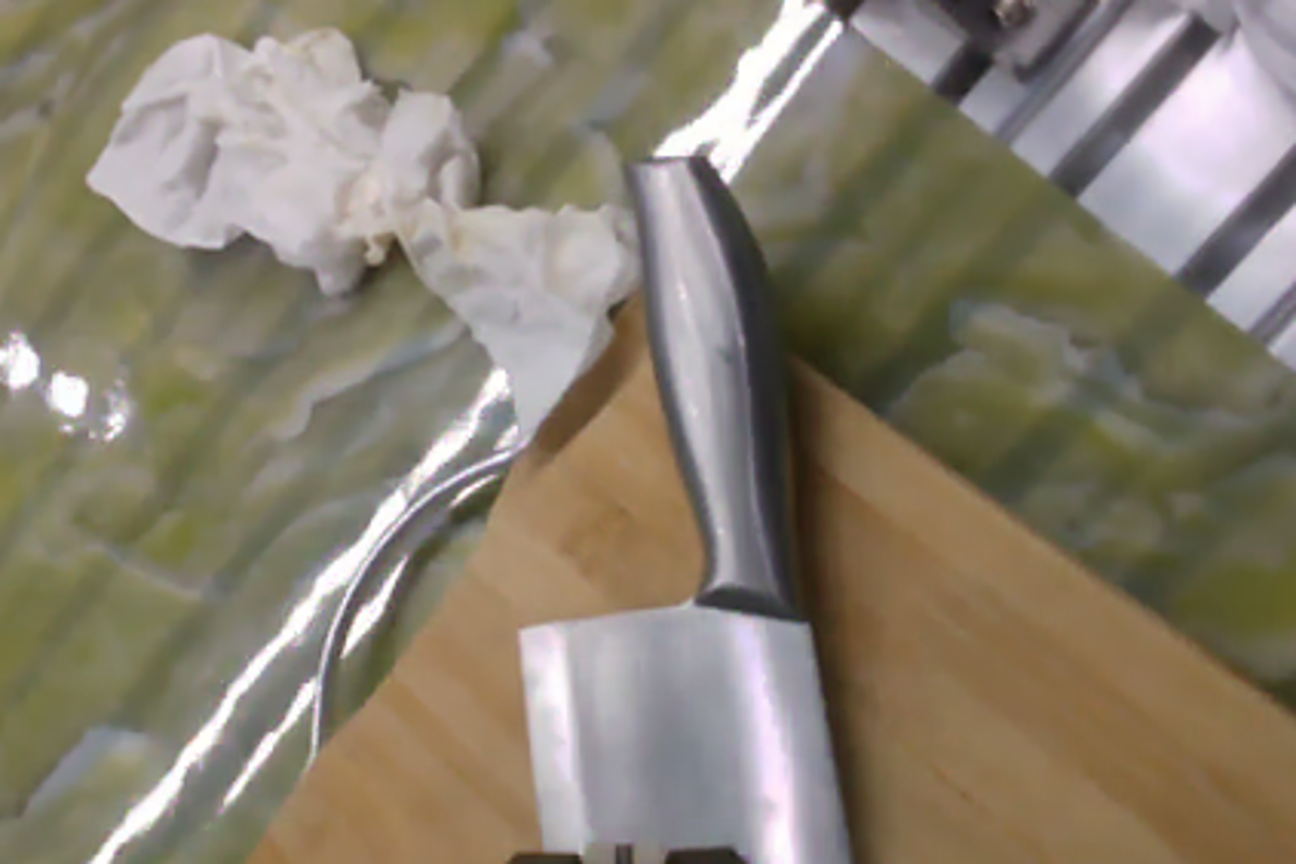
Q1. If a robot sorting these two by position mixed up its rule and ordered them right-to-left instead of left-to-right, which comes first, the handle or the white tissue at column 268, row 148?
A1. the handle

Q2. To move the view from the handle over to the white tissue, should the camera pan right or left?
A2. left

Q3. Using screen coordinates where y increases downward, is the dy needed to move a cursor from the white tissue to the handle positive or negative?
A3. positive

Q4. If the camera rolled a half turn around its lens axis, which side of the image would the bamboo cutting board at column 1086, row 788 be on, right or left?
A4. left

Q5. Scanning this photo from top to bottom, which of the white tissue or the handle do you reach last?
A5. the handle

